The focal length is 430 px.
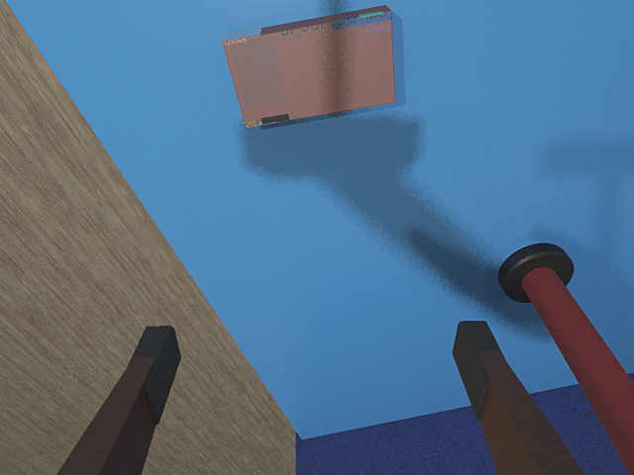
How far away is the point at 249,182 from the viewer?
0.479 m

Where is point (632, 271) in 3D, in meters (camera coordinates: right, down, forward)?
(0.426, 0.046, 0.583)

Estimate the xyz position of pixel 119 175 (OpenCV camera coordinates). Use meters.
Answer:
(-0.650, -0.204, 1.422)

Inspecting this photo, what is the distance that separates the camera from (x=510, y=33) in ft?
1.297

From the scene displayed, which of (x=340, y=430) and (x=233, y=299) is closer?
(x=233, y=299)

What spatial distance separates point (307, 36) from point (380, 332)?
0.429 m

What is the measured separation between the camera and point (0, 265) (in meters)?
1.630

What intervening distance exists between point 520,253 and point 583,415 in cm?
35.3

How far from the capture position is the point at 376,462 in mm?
741

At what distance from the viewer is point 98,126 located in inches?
17.06

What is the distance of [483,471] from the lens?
68.1 cm

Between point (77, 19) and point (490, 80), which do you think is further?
point (490, 80)

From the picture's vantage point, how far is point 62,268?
165.0cm

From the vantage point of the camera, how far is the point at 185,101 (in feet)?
1.383

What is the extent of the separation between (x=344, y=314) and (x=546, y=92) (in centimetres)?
36.5

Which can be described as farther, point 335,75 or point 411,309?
point 411,309

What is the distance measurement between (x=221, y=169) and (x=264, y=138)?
0.061m
